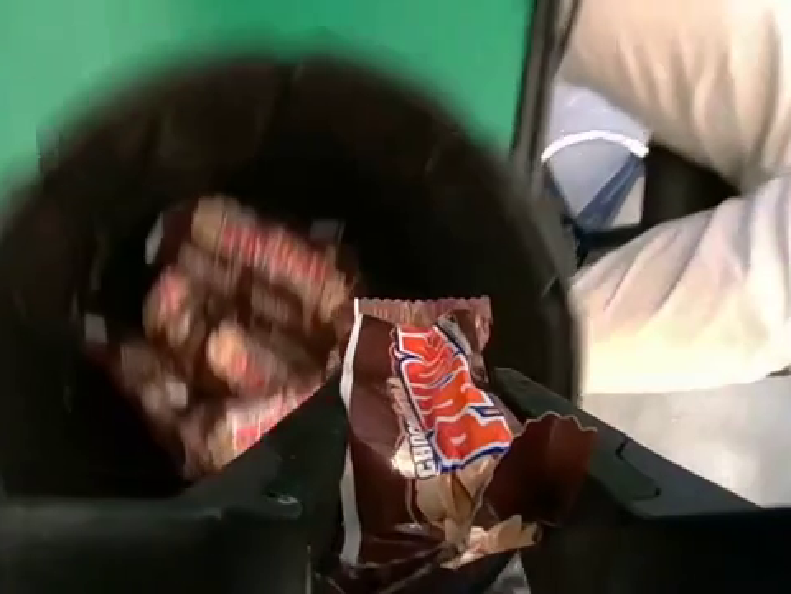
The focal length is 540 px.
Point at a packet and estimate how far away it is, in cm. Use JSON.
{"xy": [463, 476], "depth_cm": 7.8}
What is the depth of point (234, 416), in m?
0.201
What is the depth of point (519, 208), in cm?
16.8
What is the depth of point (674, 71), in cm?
60.2
